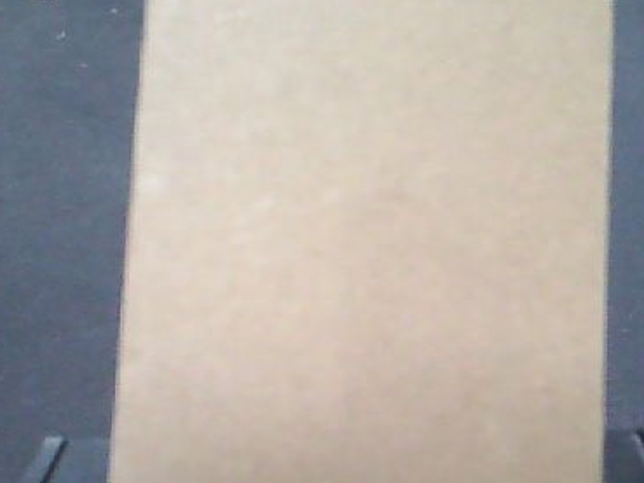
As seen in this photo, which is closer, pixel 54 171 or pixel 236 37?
pixel 236 37

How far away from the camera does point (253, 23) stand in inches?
3.48

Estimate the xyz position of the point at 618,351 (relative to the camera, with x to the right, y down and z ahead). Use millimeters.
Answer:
(190, 71, 547)

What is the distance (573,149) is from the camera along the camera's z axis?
8.5 centimetres

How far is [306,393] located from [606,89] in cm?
4.2

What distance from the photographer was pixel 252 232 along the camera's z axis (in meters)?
0.085

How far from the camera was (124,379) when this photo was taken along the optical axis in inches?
3.31

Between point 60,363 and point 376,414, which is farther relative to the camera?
point 60,363

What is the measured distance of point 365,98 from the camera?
87 mm

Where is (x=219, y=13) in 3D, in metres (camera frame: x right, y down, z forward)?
(-0.011, -0.023, 0.089)

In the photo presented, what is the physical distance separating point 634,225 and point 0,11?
732mm

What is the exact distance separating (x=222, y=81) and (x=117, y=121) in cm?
73.8

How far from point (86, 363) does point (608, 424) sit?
333mm

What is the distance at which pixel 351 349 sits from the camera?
0.084 meters

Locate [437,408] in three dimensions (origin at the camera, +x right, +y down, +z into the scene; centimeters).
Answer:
(1.1, 1.6, 8.3)

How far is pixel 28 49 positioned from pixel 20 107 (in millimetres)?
117

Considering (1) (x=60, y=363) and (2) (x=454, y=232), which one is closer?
(2) (x=454, y=232)

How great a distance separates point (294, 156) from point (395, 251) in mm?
14

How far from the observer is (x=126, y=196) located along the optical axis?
2.318 feet

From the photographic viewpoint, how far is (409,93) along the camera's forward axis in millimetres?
86

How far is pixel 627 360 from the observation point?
544mm

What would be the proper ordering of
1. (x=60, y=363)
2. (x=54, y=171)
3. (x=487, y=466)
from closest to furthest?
1. (x=487, y=466)
2. (x=60, y=363)
3. (x=54, y=171)

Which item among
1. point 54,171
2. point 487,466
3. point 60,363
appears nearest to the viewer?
point 487,466
